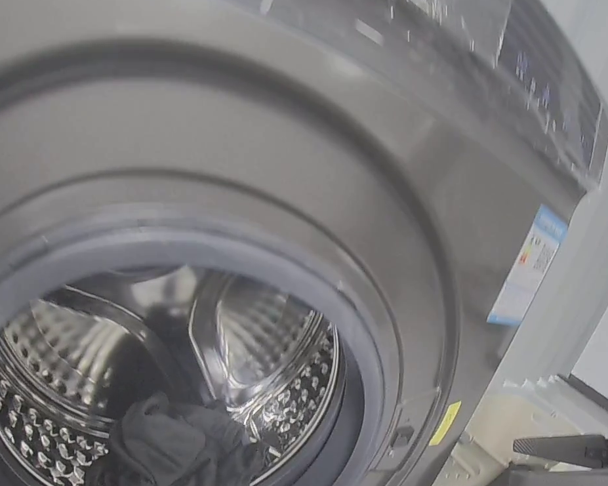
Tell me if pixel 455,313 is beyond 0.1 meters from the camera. Yep.
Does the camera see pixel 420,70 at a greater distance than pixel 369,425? Nope.
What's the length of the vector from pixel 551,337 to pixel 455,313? 1.707 meters.
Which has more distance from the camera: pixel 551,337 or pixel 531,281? Pixel 551,337.
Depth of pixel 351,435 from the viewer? 0.274 meters.
